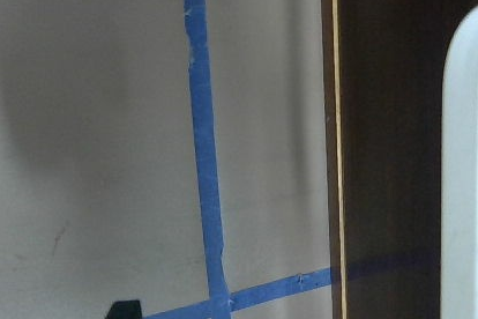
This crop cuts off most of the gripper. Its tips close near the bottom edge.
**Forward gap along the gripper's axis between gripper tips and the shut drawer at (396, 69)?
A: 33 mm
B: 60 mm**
B

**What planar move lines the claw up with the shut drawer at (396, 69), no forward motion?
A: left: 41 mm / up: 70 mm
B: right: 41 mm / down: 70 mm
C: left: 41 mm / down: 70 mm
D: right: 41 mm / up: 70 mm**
D

